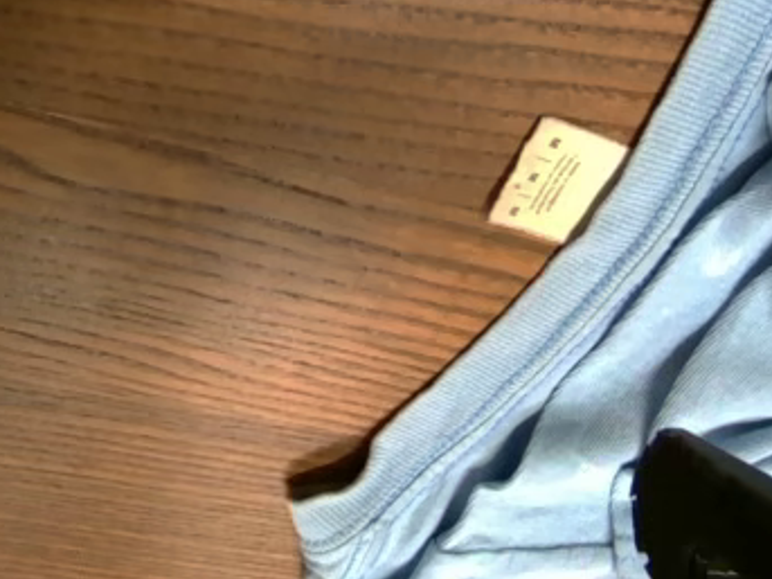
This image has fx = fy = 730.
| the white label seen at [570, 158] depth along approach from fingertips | 77 mm. |
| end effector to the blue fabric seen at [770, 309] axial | 70 mm. |
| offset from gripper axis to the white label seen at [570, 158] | Right: 61 mm, up: 9 mm. |
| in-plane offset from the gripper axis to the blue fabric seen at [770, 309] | Right: 112 mm, down: 26 mm. |
